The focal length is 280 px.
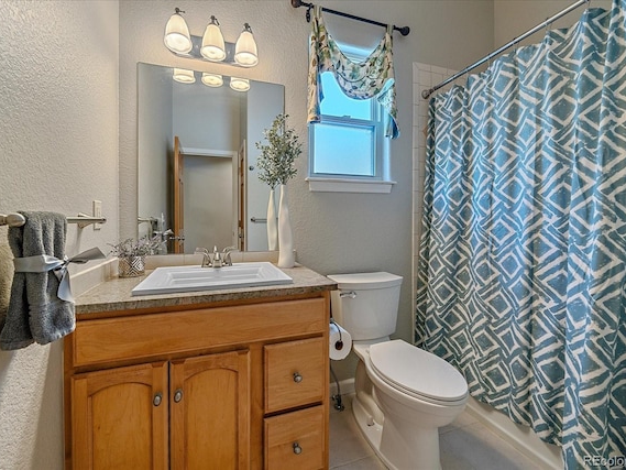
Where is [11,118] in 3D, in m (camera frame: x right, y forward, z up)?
(-0.69, 0.62, 0.27)

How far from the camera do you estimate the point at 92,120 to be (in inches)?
42.1

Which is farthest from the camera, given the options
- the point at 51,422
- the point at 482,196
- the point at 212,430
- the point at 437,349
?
the point at 437,349

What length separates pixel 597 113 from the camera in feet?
3.69

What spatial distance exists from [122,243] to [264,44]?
4.42 feet

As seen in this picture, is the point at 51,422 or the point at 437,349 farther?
the point at 437,349

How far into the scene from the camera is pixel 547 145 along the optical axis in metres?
1.30

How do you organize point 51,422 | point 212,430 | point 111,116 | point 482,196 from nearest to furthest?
point 51,422
point 212,430
point 111,116
point 482,196

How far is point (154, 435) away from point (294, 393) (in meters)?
0.51

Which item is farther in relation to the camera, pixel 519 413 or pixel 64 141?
pixel 519 413

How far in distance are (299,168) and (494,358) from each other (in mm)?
1507

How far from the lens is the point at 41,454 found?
0.74 metres

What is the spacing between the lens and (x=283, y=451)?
3.69 ft

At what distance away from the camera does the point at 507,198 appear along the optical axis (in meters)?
1.48

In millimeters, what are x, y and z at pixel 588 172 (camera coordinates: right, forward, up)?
(1069, 1138, 246)

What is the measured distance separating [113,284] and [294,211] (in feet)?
3.25

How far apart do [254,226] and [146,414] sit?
99cm

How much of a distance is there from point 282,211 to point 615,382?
154 cm

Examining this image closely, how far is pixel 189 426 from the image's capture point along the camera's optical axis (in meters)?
1.00

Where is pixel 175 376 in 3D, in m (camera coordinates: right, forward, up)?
(-0.48, 0.97, -0.50)

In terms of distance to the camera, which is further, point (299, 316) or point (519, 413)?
point (519, 413)

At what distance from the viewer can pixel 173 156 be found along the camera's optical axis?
150 centimetres

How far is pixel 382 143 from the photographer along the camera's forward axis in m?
1.98
